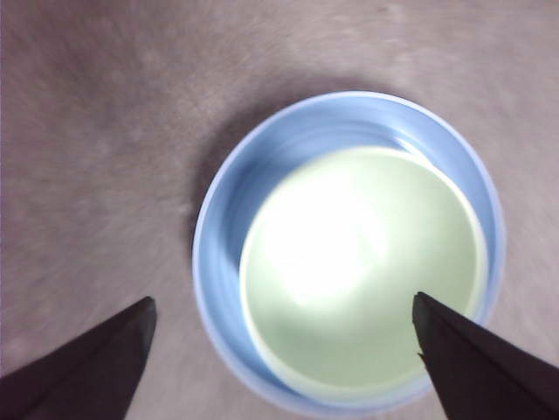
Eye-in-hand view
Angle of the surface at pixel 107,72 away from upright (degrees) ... 90
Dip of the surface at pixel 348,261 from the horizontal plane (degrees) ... 3
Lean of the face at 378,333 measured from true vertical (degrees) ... 31
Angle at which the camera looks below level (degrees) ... 79
